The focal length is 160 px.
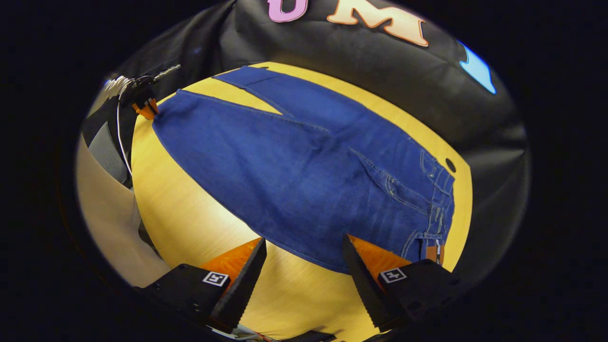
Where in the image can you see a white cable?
[118,133]

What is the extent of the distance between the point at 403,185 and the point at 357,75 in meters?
0.552

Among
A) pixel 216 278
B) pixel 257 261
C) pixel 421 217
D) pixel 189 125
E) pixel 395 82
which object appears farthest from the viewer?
pixel 395 82

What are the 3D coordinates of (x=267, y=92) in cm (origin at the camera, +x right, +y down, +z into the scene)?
(-9.6, -24.9, 34.8)

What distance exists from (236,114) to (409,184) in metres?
0.399

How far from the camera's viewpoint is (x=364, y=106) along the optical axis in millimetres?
382

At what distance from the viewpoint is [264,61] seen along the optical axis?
61.1 centimetres

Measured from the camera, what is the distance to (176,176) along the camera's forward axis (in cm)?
20.1

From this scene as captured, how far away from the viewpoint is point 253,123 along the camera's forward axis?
27.6cm

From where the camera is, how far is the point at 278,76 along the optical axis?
1.361 feet

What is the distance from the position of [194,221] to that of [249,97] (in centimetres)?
34.5

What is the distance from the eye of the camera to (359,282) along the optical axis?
3.20 inches

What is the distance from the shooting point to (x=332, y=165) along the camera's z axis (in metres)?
0.245

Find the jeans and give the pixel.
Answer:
[304, 175]

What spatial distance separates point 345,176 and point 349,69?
0.583 m

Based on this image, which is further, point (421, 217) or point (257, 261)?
point (421, 217)

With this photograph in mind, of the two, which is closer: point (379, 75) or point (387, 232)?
point (387, 232)

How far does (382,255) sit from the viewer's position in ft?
0.321

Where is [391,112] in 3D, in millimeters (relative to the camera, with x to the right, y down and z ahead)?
(323, -260, 454)
